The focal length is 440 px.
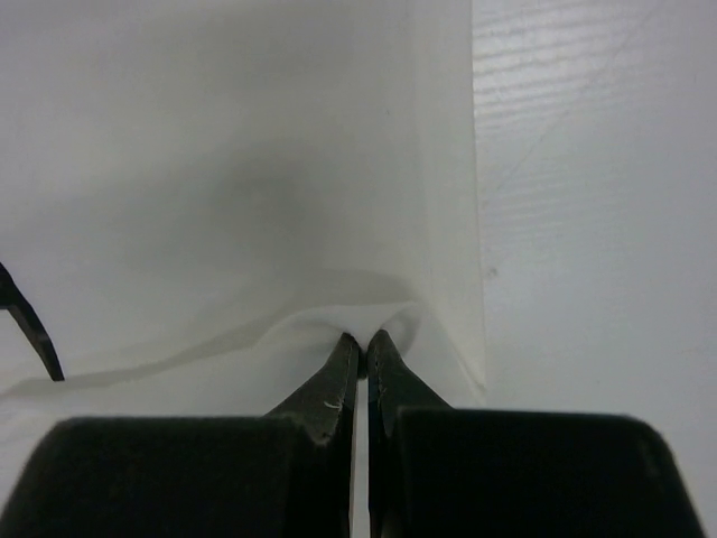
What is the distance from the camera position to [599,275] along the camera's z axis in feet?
0.578

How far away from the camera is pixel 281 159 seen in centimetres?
16.3

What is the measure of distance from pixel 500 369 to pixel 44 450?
0.186 meters

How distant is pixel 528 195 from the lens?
0.164 m

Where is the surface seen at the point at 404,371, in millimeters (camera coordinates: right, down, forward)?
(10, 23, 103)

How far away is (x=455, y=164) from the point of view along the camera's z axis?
0.528ft

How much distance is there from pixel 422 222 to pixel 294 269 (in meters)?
0.055

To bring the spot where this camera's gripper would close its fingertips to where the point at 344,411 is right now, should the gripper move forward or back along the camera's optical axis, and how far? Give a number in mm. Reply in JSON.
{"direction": "back", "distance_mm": 66}

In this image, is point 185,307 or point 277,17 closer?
point 277,17

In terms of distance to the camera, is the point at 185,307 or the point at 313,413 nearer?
the point at 313,413

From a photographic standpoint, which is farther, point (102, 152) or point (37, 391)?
point (37, 391)

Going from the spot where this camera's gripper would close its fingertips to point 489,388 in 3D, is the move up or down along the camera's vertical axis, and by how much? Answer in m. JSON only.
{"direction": "down", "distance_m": 0.030}

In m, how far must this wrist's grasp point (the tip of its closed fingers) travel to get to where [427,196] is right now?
0.060

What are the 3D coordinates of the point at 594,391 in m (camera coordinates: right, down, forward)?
(0.105, 0.055, 0.200)

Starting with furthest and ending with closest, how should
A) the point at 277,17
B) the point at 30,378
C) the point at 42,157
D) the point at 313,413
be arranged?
the point at 30,378 → the point at 42,157 → the point at 277,17 → the point at 313,413

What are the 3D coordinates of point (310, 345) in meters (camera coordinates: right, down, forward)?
(-0.023, 0.033, 0.195)

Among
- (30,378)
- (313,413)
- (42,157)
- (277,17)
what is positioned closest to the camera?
(313,413)

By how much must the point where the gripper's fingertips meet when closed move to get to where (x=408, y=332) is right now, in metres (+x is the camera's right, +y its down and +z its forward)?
(0.021, 0.002, 0.039)

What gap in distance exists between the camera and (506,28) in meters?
0.144

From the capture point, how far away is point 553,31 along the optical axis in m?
0.144

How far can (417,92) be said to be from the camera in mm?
152

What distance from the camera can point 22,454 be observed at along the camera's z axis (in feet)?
0.748

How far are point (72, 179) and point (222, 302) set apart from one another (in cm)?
7.4

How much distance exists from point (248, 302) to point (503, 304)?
107 mm

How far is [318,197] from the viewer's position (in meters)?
0.168

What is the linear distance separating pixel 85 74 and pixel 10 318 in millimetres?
116

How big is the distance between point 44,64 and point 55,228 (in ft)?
0.201
